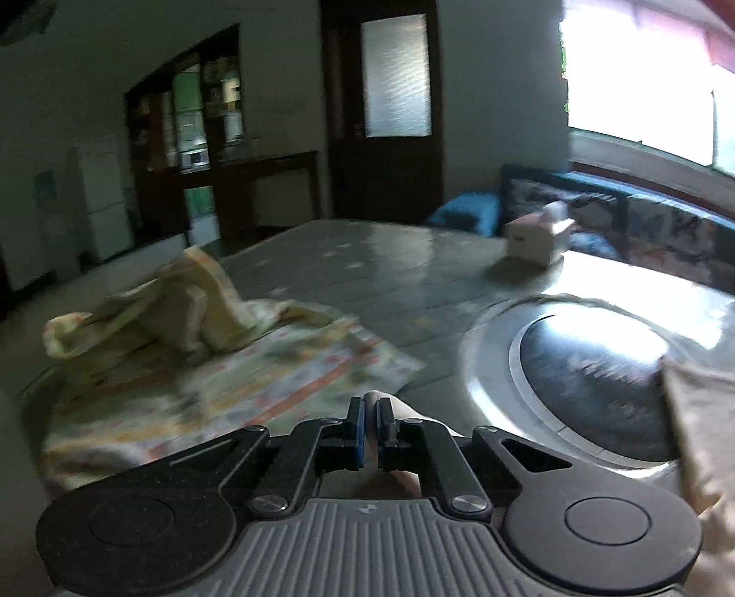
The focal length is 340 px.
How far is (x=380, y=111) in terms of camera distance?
225.3 cm

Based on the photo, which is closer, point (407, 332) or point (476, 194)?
point (407, 332)

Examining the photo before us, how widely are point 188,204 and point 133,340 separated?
13.271 ft

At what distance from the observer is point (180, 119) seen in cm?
318.6

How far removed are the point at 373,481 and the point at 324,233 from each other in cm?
55.9

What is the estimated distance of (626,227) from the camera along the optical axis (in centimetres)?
139.6

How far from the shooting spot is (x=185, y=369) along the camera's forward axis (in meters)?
0.289

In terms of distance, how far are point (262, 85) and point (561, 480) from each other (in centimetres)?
301.1

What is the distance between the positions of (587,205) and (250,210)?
8.510 feet

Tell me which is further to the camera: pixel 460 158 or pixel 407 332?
pixel 460 158

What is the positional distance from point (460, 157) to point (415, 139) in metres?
0.409

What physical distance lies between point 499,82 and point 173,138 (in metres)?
3.693

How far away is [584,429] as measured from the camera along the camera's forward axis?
0.220 m

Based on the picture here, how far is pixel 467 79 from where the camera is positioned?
1596mm

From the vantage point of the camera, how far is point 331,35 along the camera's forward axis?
1.795 metres

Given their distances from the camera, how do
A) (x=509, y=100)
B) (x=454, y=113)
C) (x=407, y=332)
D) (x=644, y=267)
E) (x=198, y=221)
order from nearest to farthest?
(x=407, y=332) → (x=644, y=267) → (x=509, y=100) → (x=454, y=113) → (x=198, y=221)

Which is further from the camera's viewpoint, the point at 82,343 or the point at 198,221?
the point at 198,221

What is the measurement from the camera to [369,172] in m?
2.353

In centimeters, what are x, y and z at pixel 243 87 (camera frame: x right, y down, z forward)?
(-106.5, -199.2, 224.0)

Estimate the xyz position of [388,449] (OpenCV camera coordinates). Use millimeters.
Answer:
(6, 40, 103)

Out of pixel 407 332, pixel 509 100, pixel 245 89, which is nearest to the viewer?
pixel 407 332

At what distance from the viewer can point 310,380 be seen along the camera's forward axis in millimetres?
280

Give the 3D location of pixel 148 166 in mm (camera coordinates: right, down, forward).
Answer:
(-2815, -1990, 3328)
